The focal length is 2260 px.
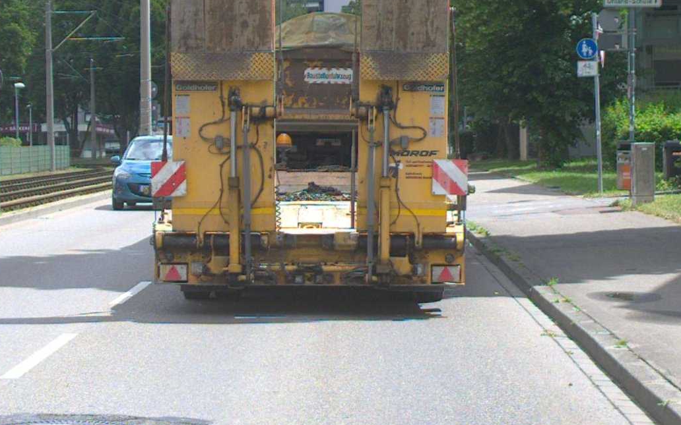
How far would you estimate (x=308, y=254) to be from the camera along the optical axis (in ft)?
59.6

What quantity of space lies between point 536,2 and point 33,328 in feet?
175

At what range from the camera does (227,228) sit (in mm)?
17868

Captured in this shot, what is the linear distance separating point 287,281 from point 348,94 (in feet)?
36.4

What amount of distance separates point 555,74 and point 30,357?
186 feet

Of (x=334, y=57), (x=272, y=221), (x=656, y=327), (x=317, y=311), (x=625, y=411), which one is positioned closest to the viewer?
(x=625, y=411)

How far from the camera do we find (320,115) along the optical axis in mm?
28824

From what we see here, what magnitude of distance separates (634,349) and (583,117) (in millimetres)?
57979

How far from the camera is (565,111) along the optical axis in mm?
71359

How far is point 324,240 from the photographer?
18053 millimetres

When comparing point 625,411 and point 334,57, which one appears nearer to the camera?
point 625,411

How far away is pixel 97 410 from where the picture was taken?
1217 centimetres

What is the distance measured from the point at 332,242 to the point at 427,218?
79cm

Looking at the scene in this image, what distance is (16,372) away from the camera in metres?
14.0

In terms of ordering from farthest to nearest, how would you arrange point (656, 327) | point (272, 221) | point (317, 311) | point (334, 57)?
point (334, 57), point (317, 311), point (272, 221), point (656, 327)

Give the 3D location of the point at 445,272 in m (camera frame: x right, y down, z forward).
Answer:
(0.83, 0.47, 18.03)

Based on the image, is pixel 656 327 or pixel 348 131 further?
pixel 348 131

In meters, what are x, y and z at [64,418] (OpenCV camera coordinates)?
(-1.45, 1.08, 11.91)

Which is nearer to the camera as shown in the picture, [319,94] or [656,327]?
[656,327]

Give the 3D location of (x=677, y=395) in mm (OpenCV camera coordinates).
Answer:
(1833, 991, 12394)

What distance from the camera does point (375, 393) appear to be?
516 inches

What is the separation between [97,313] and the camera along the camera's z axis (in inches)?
731

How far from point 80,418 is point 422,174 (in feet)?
20.8
